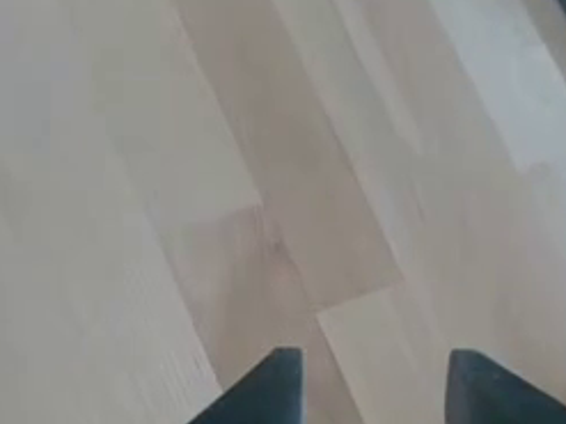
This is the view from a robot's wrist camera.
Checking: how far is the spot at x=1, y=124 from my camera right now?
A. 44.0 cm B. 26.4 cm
B
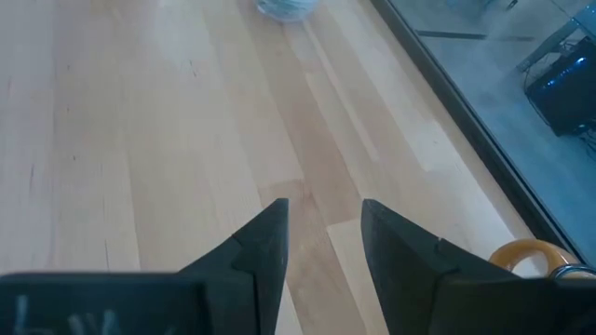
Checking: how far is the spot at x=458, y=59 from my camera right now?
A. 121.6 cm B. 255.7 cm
B
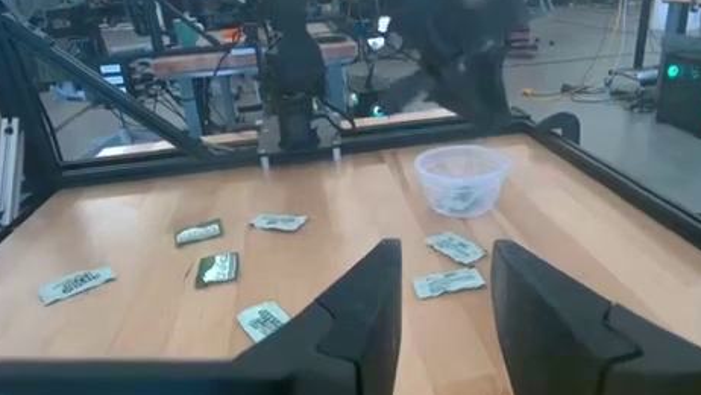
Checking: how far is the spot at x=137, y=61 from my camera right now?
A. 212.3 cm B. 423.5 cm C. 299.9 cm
A
